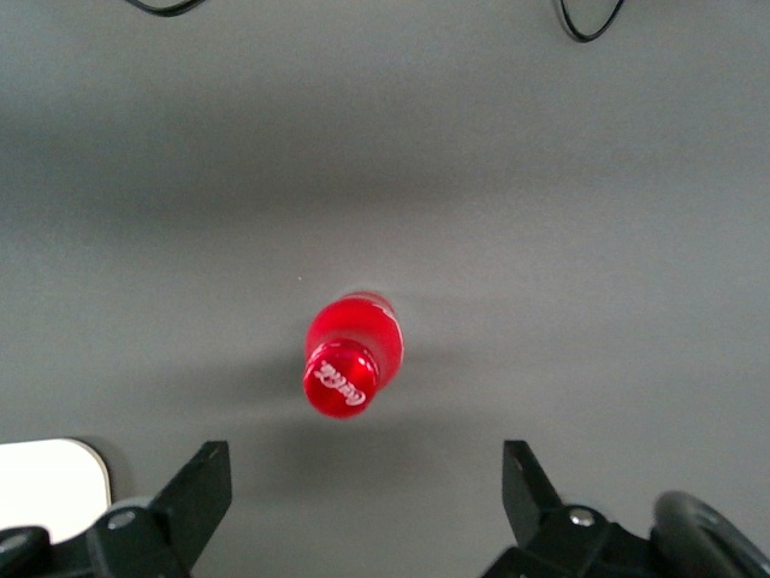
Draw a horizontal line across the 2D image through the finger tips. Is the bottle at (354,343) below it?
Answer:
No.
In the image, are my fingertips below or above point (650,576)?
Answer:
The fingertips appear above point (650,576) in the image.
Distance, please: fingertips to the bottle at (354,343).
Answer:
0.038 m from the fingertips.
